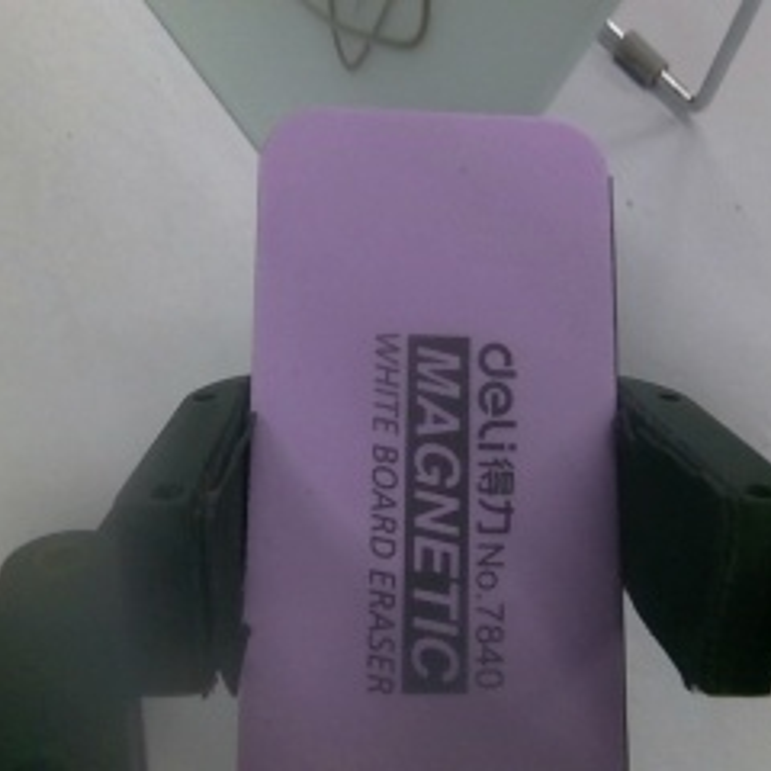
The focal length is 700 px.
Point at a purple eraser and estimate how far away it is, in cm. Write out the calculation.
Position in the image: (435, 605)
Edge pixels: (255, 441), (611, 441)
Span in pixels = 611 - 255 = 356 px
True span ~ 4.1 cm
Distance = focal length * true span / span in pixels = 700 * 4.1 / 356 = 8.1 cm
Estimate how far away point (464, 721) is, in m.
0.077
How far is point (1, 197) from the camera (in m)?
0.192
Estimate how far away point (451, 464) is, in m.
0.079
